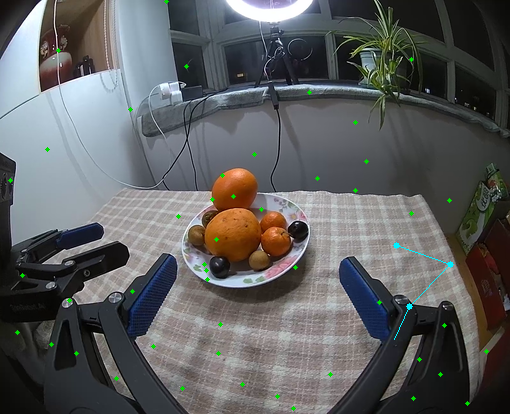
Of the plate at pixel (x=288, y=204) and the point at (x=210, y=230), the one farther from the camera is the plate at pixel (x=288, y=204).
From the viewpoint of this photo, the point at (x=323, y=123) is 421 mm away.
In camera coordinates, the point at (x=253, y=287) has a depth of 221 mm.
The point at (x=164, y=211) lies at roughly 382 mm from the camera.
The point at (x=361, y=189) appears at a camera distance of 489 mm.
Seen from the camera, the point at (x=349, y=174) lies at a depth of 474 mm.
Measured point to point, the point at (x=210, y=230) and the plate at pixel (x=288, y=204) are 129 mm apart.
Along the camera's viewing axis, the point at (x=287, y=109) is 424 mm out.
